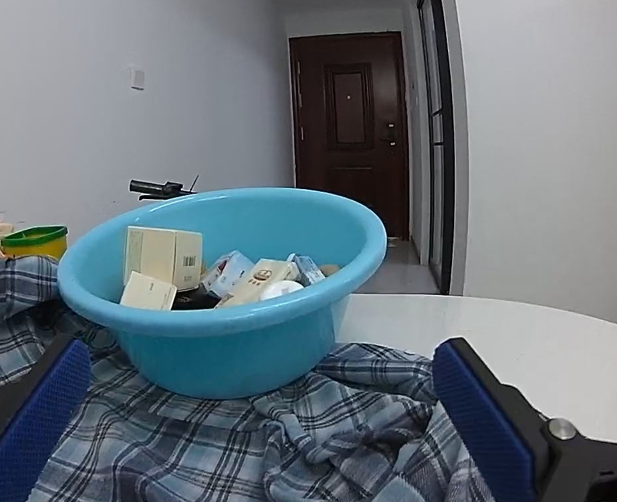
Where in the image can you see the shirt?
(260, 495)

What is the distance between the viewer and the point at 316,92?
4.06m

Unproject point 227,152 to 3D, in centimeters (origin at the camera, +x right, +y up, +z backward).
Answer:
(-48.7, 59.5, -238.6)

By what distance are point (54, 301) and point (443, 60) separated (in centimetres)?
254.1

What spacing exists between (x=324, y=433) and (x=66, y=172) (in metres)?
1.13

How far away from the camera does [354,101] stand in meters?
4.03

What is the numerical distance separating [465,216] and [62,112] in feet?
4.98

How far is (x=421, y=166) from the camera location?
348.2cm

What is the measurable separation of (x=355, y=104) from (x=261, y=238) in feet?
12.70

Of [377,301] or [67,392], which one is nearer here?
[67,392]

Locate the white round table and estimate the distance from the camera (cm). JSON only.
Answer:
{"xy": [560, 348], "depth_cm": 39.1}

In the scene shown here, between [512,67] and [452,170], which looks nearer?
[512,67]

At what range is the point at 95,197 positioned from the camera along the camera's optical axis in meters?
1.21

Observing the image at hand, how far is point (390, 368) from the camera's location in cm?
31.5

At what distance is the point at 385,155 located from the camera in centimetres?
411.1

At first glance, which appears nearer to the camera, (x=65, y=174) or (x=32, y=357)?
(x=32, y=357)

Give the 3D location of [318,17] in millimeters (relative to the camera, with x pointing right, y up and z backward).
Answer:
(166, 2417, -3784)

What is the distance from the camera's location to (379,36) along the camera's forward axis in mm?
3785

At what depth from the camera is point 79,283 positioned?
0.30 metres
